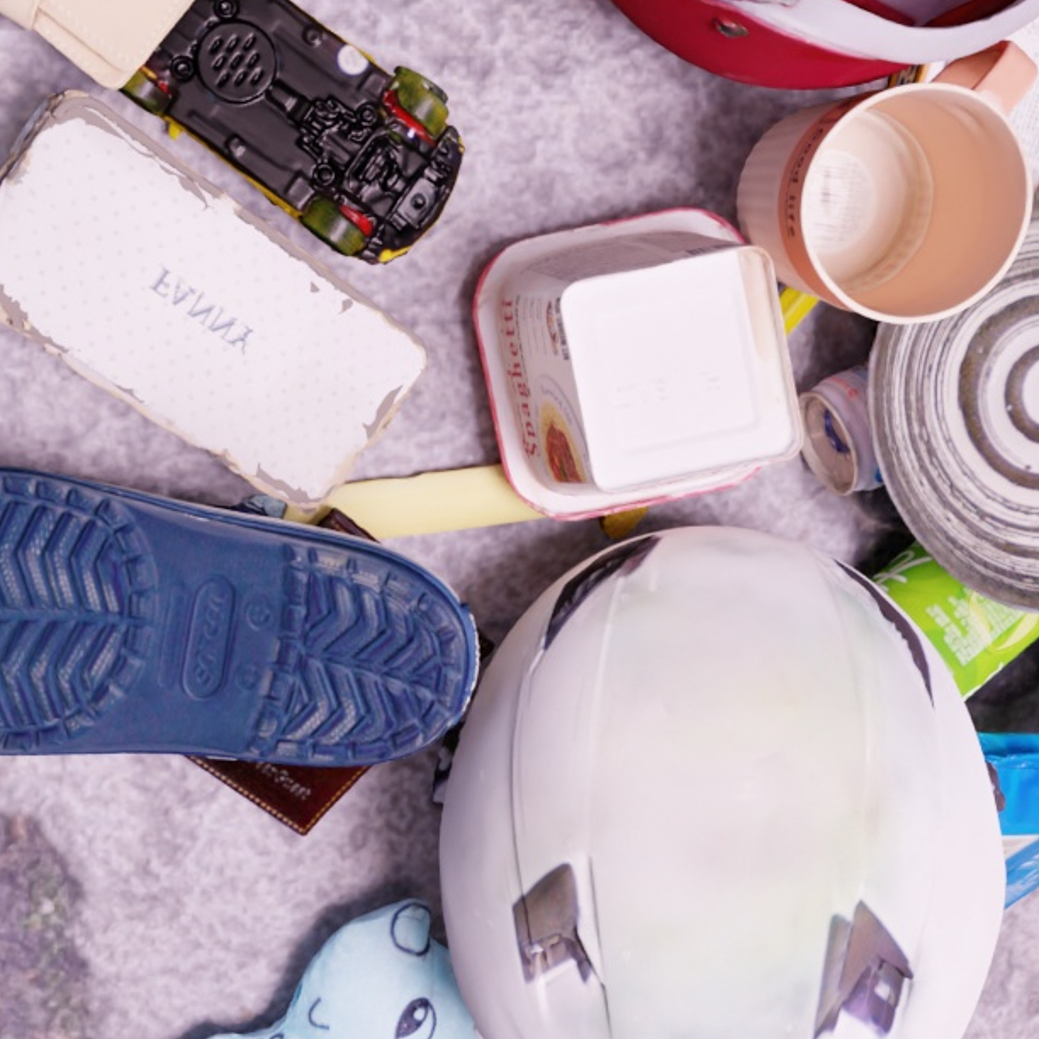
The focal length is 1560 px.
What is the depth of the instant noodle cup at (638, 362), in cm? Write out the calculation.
Opposite edges: (488, 392), (786, 333)
Actual span ≈ 11.6 cm
Apparent span = √((786 - 488)² + (392 - 333)²) = 304 px
Distance = focal length · actual span / apparent span = 1560 · 11.6 / 304 = 59.5 cm
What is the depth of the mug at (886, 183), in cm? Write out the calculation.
Opposite edges: (738, 185), (1033, 185)
Actual span ≈ 11.2 cm
Apparent span = 1033 - 738 = 295 px
Distance = focal length · actual span / apparent span = 1560 · 11.2 / 295 = 59.2 cm
